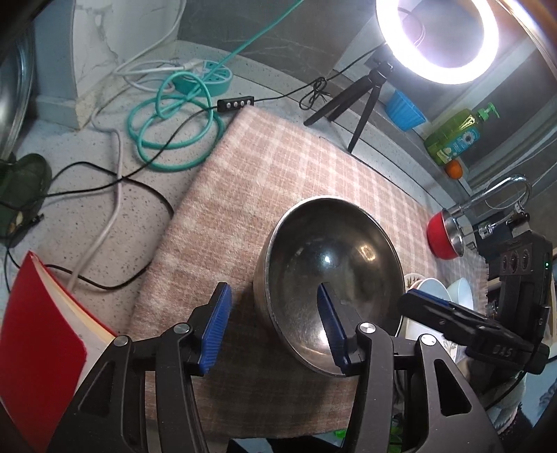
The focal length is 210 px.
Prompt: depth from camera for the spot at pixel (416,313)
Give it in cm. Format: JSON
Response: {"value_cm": 12.2}

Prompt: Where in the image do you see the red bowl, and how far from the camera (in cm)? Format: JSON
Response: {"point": [442, 237], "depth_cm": 32.0}

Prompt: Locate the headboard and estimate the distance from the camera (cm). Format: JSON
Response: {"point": null, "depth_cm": null}

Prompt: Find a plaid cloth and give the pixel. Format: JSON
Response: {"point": [279, 167]}

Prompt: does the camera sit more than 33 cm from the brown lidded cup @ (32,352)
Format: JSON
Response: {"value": null}

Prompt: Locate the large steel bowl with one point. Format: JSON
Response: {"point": [334, 271]}

